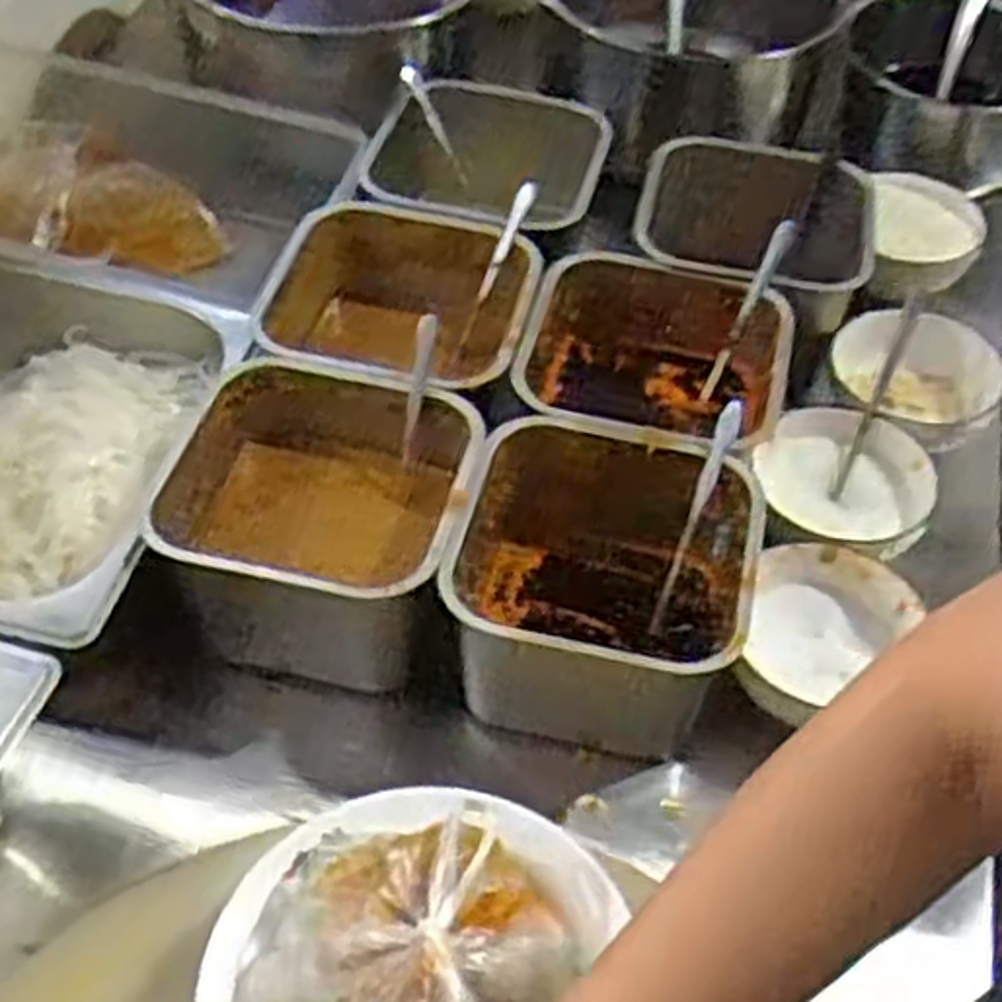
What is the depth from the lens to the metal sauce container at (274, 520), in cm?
72.2
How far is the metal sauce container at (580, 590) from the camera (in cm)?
71.2
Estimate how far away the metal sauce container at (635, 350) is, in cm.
80.9
